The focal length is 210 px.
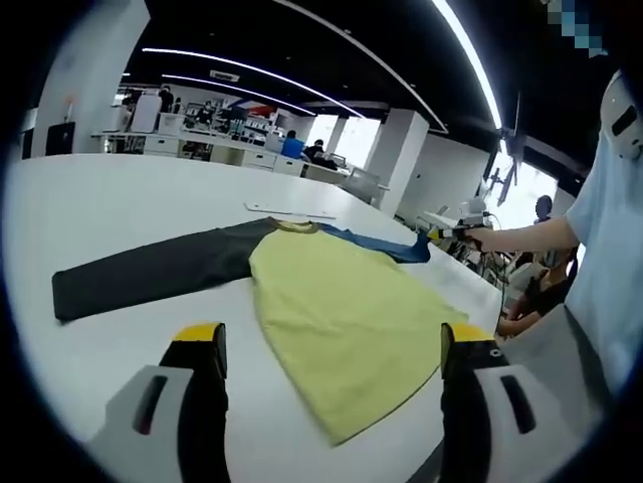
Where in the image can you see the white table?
[121,201]

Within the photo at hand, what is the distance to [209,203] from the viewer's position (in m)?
0.45

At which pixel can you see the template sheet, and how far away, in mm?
(290, 210), 601 mm

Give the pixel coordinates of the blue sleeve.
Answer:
[386,245]

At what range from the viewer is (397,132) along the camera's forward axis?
406.5 centimetres

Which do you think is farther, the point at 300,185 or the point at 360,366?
the point at 300,185

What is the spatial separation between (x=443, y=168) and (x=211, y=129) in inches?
233.85

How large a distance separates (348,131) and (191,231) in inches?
247.10

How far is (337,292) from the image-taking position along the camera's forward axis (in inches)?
12.42

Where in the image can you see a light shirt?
[603,262]

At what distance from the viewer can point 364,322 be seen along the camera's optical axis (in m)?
0.27

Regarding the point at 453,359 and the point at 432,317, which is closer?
the point at 453,359

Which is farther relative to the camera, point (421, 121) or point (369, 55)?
point (421, 121)

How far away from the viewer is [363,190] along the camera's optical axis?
303.5cm

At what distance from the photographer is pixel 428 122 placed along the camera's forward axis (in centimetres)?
406.5

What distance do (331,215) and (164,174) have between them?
0.59m

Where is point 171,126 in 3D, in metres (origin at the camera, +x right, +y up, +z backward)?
(-1.606, 1.097, -1.450)

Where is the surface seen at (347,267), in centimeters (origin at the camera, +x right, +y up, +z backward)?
(3.0, -6.0, -40.1)

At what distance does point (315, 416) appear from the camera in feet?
0.43

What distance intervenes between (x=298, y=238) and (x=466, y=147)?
5.22 meters

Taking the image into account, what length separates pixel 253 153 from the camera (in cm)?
214.3
